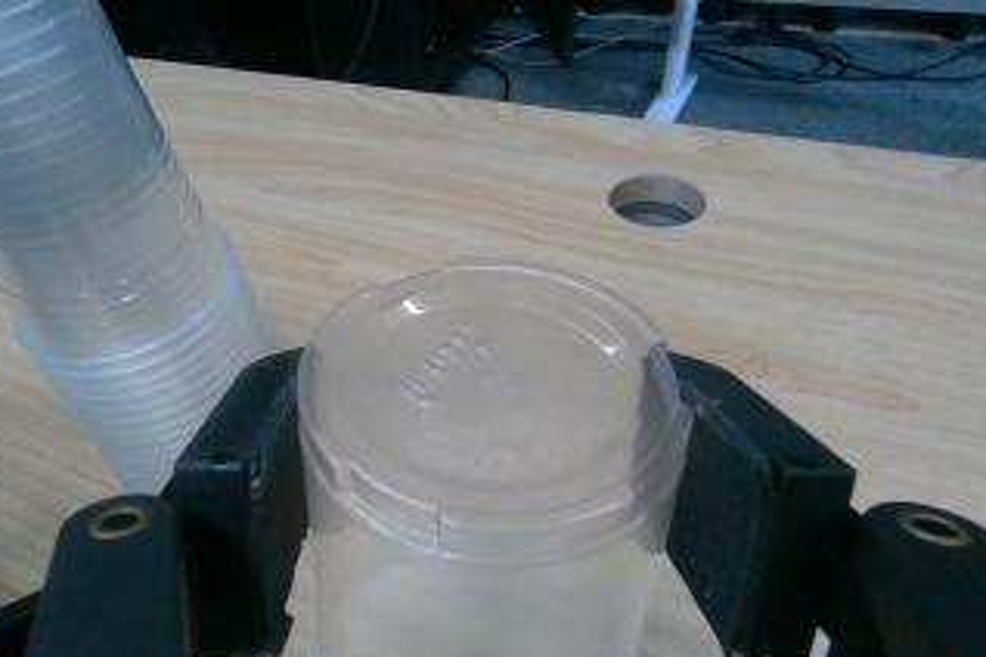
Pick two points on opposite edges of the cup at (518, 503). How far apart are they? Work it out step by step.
Actual size ≈ 4.4 cm
Edges: (311, 503), (671, 503)
Size in the image = 671 - 311 = 360 px
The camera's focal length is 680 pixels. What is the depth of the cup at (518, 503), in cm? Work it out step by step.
Distance = focal length × actual size / size in the image = 680 × 4.4 / 360 = 8.3 cm
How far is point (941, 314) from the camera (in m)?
0.284
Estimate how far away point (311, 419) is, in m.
0.084
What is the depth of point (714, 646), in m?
0.204
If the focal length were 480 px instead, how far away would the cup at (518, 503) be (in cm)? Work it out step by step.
Distance = focal length × actual size / size in the image = 480 × 4.4 / 360 = 5.9 cm
